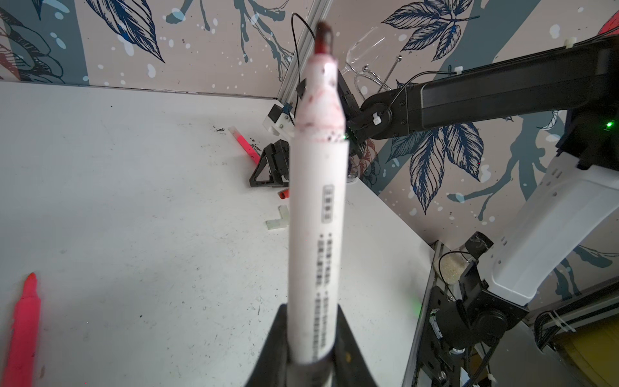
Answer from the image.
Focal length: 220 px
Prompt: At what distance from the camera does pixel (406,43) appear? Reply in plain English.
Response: I'd say 58.7cm.

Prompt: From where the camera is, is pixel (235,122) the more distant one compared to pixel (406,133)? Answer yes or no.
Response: Yes.

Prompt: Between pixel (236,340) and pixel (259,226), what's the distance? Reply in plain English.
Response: Somewhere around 16.3cm.

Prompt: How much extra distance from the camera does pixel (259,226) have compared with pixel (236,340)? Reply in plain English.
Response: Pixel (259,226) is farther by 12.6cm.

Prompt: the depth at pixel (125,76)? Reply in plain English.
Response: Its depth is about 47.9cm.

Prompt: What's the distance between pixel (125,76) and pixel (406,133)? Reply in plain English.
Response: 58.8cm or so.

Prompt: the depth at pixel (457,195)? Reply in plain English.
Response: Close to 61.0cm.

